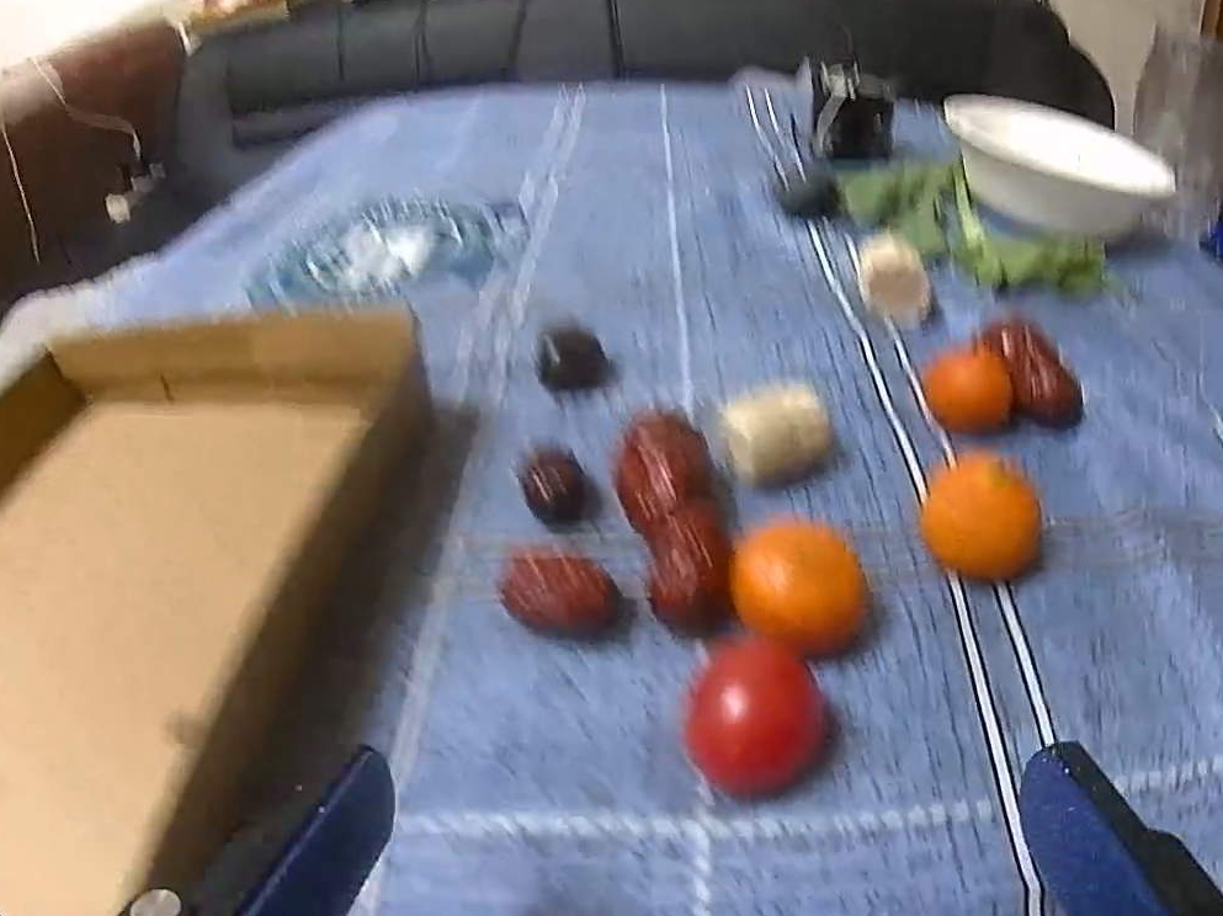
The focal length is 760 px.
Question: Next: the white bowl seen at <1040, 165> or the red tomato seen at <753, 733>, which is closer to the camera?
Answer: The red tomato

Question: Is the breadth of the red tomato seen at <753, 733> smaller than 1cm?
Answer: No

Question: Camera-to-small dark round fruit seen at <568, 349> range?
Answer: About 25.5cm

